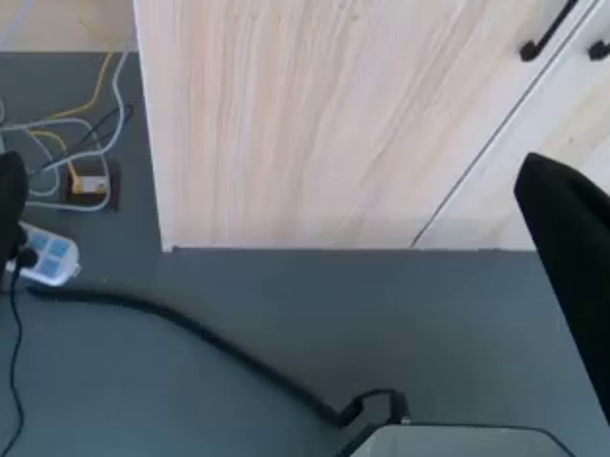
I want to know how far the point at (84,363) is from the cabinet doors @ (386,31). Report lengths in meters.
0.685 m

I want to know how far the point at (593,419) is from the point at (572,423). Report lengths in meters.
0.039 m

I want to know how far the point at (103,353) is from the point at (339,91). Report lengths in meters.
0.575 m

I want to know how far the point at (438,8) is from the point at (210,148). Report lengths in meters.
0.319 m

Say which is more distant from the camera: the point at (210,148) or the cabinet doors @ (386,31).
The point at (210,148)

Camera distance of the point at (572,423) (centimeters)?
109.0 cm

